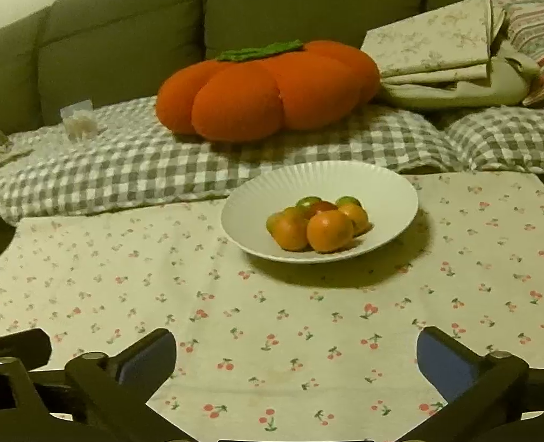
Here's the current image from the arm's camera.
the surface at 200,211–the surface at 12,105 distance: 102 cm
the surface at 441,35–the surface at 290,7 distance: 44 cm
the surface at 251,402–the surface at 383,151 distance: 38 cm
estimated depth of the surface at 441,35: 65 cm
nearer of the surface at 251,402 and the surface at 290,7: the surface at 251,402
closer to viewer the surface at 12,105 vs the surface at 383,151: the surface at 383,151
